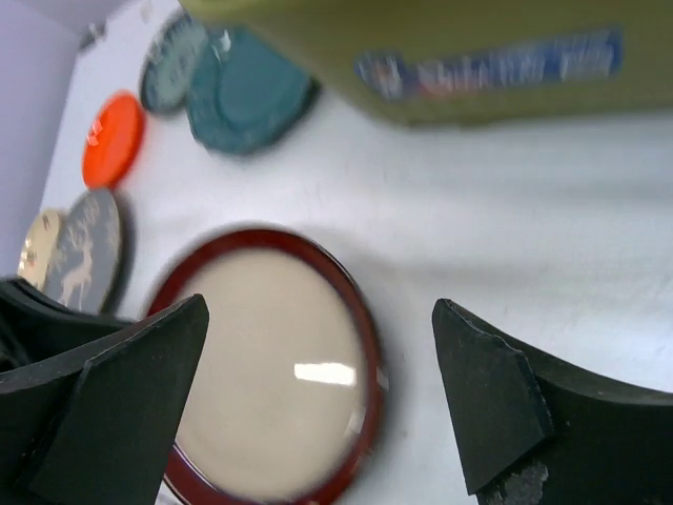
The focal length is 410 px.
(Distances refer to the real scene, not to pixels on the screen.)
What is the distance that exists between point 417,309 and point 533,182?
0.106 m

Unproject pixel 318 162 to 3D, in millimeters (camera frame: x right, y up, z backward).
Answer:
(-16, 83, -356)

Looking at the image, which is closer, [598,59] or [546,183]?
[598,59]

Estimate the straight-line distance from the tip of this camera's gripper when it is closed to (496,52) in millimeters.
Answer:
130

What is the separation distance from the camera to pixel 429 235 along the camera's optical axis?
0.279 m

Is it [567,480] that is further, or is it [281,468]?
[281,468]

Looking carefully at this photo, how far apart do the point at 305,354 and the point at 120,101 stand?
0.527 metres

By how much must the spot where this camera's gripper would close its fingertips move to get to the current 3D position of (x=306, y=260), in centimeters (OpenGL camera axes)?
(-1.4, 1.6, -13.3)

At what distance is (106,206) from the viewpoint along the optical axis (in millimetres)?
558

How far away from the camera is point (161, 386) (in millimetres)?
110

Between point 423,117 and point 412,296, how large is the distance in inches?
4.55

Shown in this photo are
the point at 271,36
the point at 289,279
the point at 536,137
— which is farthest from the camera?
the point at 289,279

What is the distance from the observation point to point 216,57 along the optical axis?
1.526 ft

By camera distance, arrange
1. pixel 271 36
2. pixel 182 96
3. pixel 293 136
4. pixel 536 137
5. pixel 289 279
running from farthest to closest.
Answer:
1. pixel 182 96
2. pixel 293 136
3. pixel 289 279
4. pixel 536 137
5. pixel 271 36

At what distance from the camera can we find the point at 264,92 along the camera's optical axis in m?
0.413

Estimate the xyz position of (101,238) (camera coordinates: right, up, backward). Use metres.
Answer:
(-0.325, 0.028, -0.565)

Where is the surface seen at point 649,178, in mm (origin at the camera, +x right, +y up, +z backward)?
(162, 42, -211)

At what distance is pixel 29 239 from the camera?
71.2 cm

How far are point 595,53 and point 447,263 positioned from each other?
14.0 centimetres

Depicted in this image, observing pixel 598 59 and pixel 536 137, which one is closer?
pixel 598 59

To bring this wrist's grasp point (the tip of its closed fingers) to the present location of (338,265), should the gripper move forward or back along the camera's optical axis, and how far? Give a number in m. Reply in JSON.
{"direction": "forward", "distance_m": 0.112}

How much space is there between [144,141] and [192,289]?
330mm

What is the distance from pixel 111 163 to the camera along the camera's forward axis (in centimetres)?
57.6

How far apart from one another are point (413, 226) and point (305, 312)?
3.78 inches

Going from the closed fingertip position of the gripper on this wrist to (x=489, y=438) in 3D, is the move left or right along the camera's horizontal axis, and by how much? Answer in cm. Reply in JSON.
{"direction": "right", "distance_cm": 4.2}

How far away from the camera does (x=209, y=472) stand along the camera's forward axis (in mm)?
289

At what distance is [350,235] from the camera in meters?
0.319
